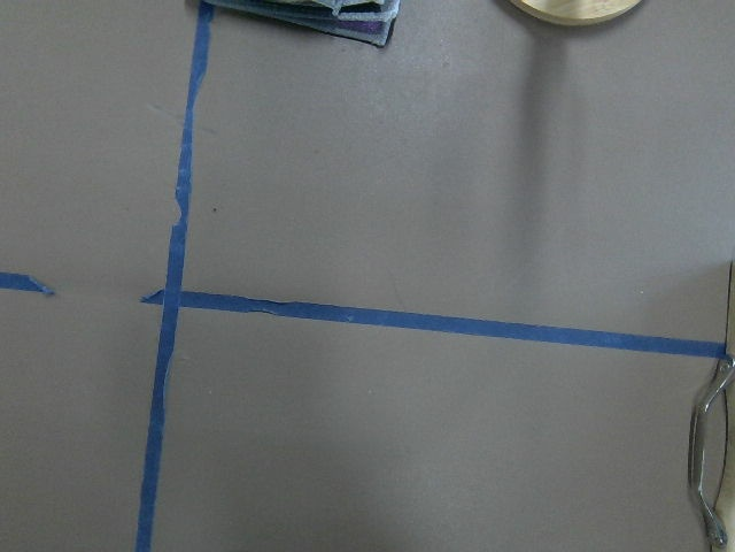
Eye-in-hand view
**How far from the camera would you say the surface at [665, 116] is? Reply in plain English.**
The surface at [665, 116] appears at a camera distance of 342 mm.

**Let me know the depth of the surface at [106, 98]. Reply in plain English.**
From where the picture was taken, the surface at [106, 98] is about 336 mm away.

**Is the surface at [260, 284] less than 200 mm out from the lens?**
no

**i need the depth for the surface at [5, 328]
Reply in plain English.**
From the viewpoint of this photo, the surface at [5, 328] is 331 mm away.

